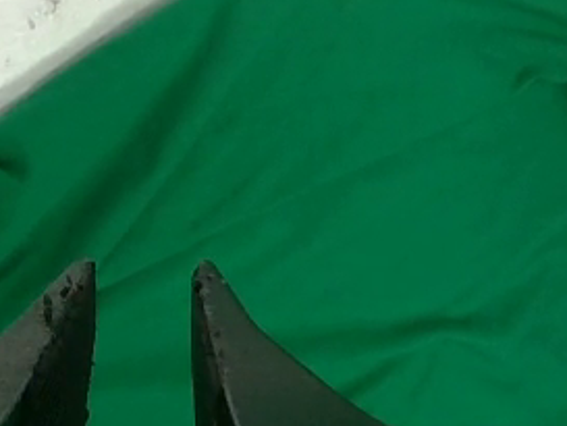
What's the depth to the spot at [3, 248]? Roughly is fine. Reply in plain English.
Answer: Its depth is about 10 inches.
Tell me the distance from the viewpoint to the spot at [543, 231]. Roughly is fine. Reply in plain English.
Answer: Close to 16 inches.
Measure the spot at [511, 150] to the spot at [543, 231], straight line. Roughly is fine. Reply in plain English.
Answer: Roughly 2 inches in a straight line.
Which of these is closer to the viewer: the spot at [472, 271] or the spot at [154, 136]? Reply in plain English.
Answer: The spot at [154, 136], I think.
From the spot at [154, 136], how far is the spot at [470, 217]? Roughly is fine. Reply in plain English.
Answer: 7 inches
